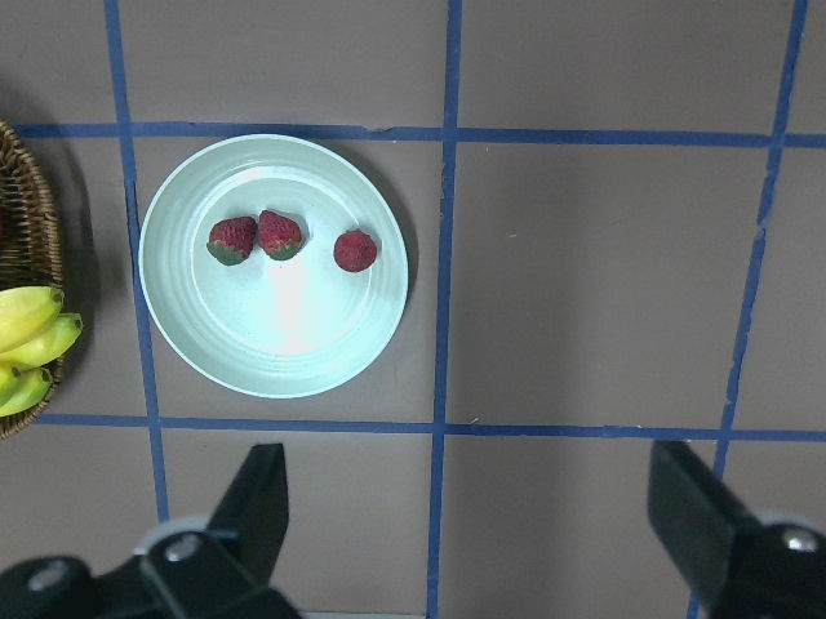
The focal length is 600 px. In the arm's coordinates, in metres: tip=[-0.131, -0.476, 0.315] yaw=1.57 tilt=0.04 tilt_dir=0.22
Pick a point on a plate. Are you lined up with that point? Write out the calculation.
Plate: at (285, 323)
Going straight down, the gripper lands at: (443, 258)
Gap right in the image ≈ -0.125 m
Gap up in the image ≈ -0.049 m
Image right, in the arm's axes = (cos(yaw), sin(yaw)) = (cos(1.57), sin(1.57)) = (0.001, 1.000)
Image up, in the arm's axes = (-sin(yaw), cos(yaw)) = (-1.000, 0.001)
Move = gap right · image right + gap up · image up = -0.125 · (0.001, 1.000) + (-0.049) · (-1.000, 0.001) = (0.049, -0.125) m
Goal = tip + move = (-0.131, -0.476) + (0.049, -0.125) = (-0.082, -0.601) m
Distance to move = √(0.049² + (-0.125)²) = 0.134 m
Lined up (within 0.02 m)? 0.134 ≥ 0.02, so no
